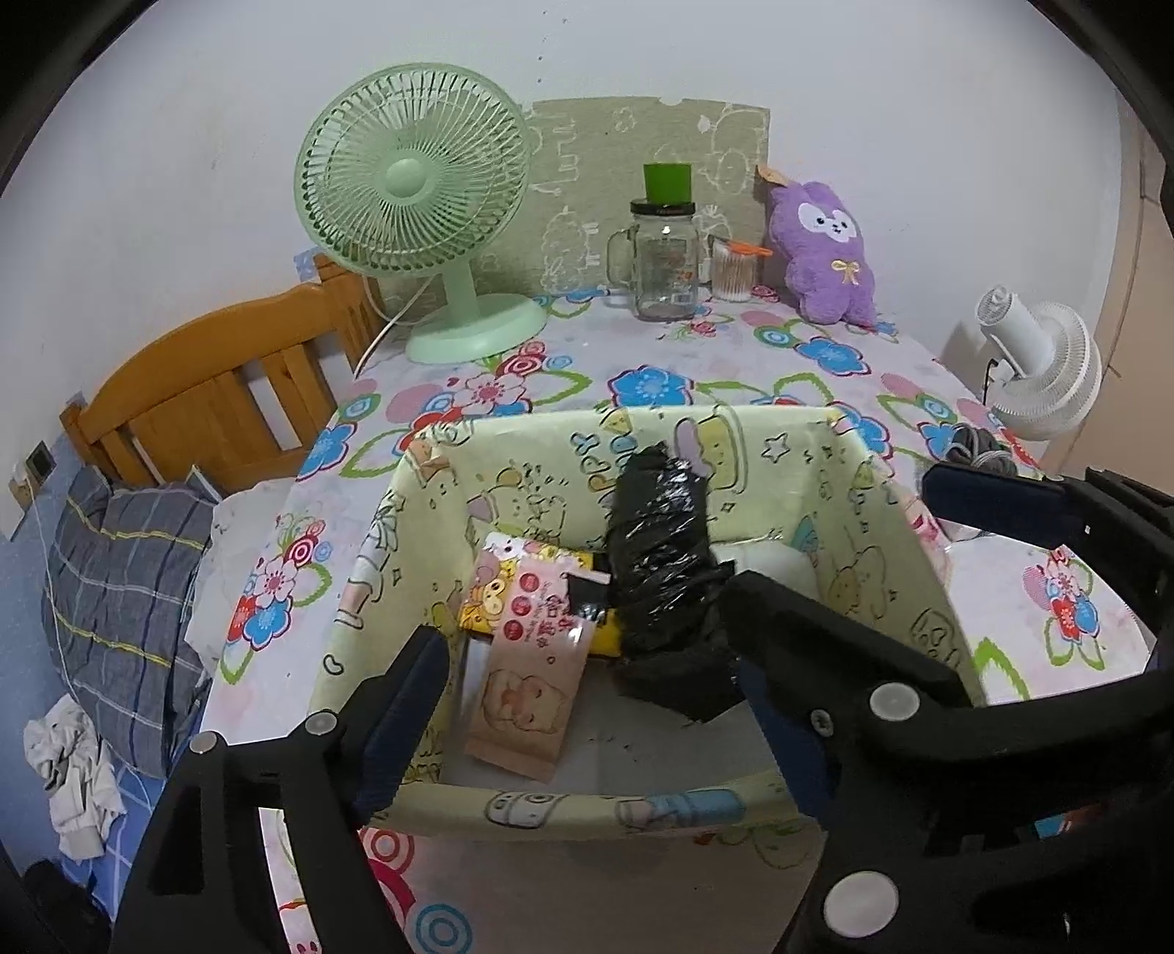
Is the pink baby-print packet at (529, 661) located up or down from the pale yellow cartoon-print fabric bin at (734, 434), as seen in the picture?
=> Down
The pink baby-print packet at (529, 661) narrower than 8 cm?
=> Yes
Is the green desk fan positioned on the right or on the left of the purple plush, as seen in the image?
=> Left
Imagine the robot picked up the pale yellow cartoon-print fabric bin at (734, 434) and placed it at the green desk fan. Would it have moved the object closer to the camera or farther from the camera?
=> Farther
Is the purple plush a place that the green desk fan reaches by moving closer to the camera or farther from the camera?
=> Farther
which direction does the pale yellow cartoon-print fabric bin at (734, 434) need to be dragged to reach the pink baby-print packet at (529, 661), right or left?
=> Left
